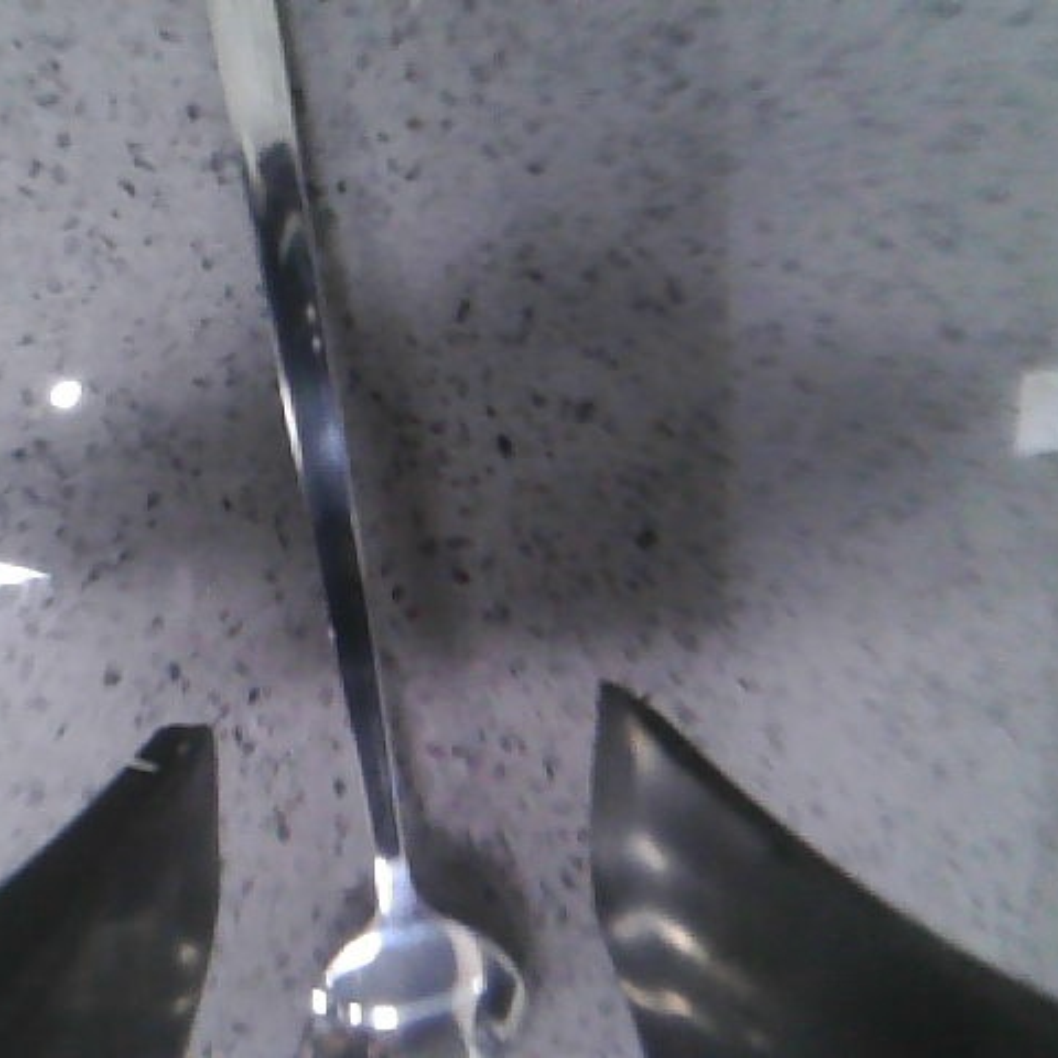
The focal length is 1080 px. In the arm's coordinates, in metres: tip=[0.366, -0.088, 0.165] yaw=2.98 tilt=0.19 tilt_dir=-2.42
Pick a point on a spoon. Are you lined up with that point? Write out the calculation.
Spoon: at (415, 986)
Spot straight below the gripper: (376, 650)
Offset right in the image: about 0.004 m
Offset up in the image: about -0.058 m
Image right, in the arm's axes = (cos(yaw), sin(yaw)) = (cos(2.98), sin(2.98)) = (-0.987, 0.161)
Image up, in the arm's axes = (-sin(yaw), cos(yaw)) = (-0.161, -0.987)
Move = offset right * image right + offset up * image up = 0.004 * (-0.987, 0.161) + (-0.058) * (-0.161, -0.987) = (0.005, 0.058) m
Target = tip + move = (0.366, -0.088) + (0.005, 0.058) = (0.371, -0.030) m
Length of the move = sqrt(0.005^2 + 0.058^2) = 0.058 m
Lined up (within 0.02 m)? 0.058 >= 0.02, so no
